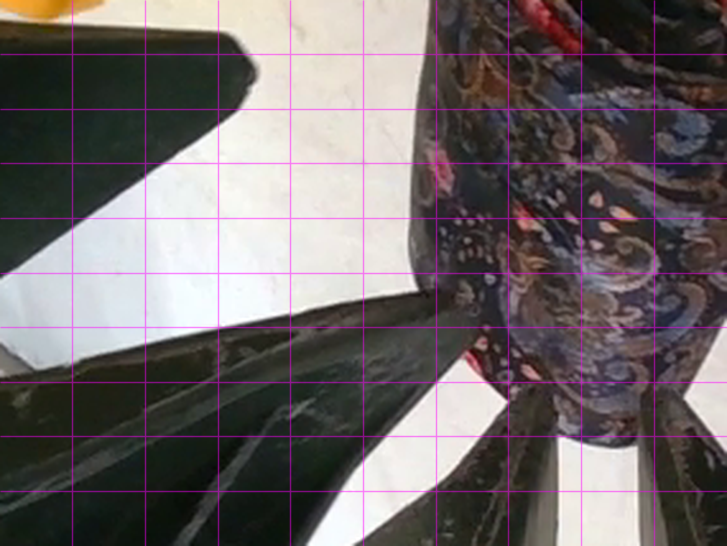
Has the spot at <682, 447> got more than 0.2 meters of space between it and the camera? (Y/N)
N
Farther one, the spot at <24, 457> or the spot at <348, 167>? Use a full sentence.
Between the spot at <348, 167> and the spot at <24, 457>, the one that lies farther from the camera is the spot at <348, 167>.
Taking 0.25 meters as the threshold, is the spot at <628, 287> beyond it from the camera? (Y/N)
N
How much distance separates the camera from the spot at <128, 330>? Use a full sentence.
Looking through the camera, the spot at <128, 330> is about 0.41 meters away.
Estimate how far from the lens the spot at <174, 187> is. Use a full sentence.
Along the camera's viewing axis, the spot at <174, 187> is 0.34 meters out.
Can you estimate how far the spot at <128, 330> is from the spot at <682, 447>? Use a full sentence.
The real-world distance between the spot at <682, 447> and the spot at <128, 330> is approximately 0.32 meters.
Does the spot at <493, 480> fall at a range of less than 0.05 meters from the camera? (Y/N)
N
